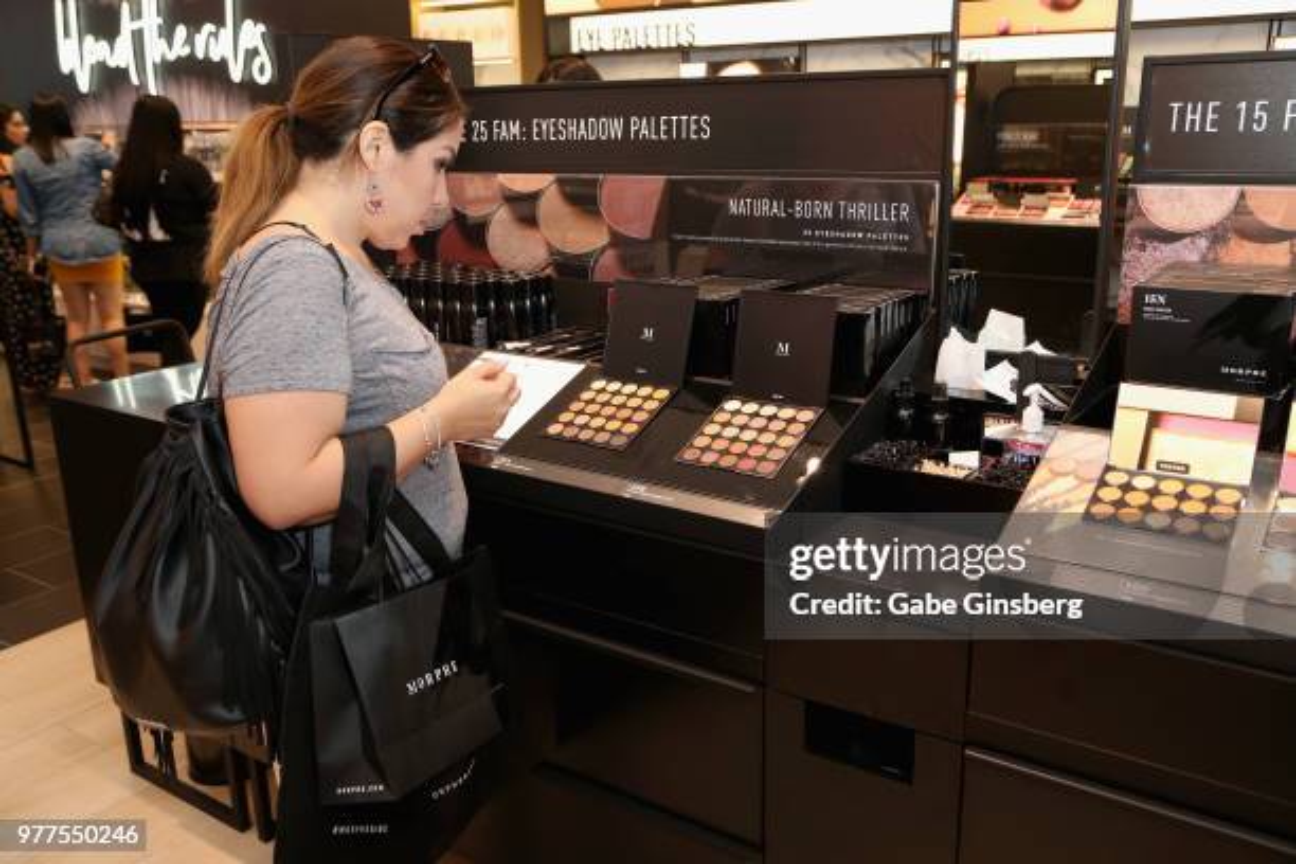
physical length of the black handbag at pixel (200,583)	0.54 m
